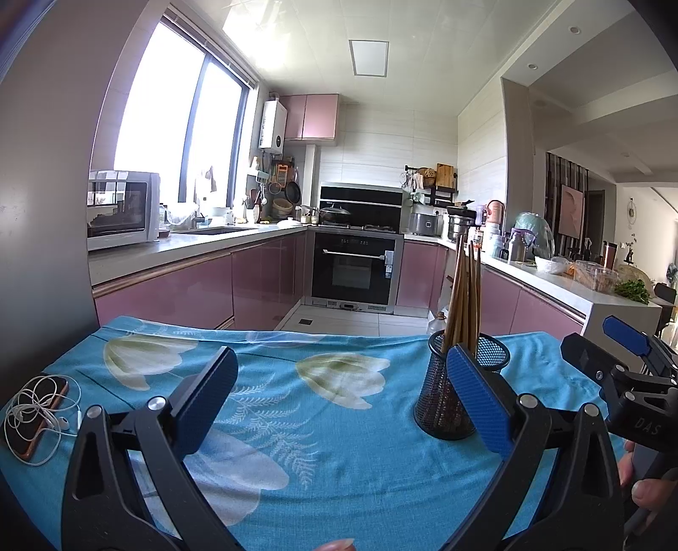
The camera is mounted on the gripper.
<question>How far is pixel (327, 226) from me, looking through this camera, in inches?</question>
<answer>95.5in from the camera.</answer>
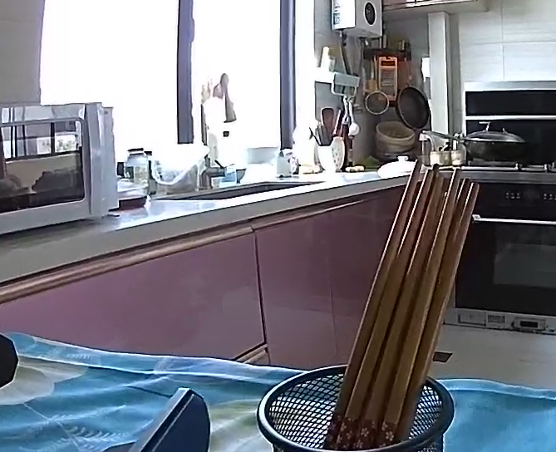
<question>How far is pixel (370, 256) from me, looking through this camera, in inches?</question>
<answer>72.9in from the camera.</answer>
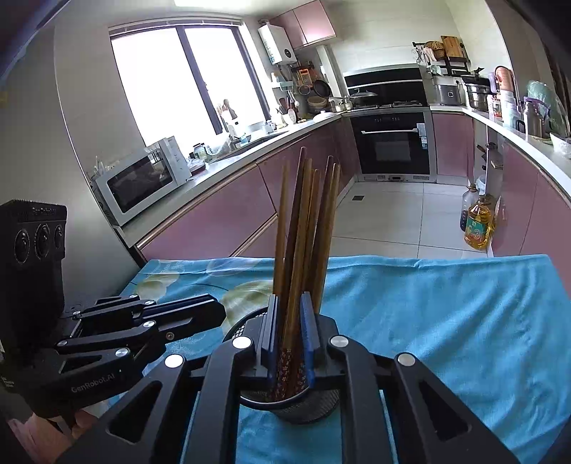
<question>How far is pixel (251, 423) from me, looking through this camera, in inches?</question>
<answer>6.9in from the camera.</answer>
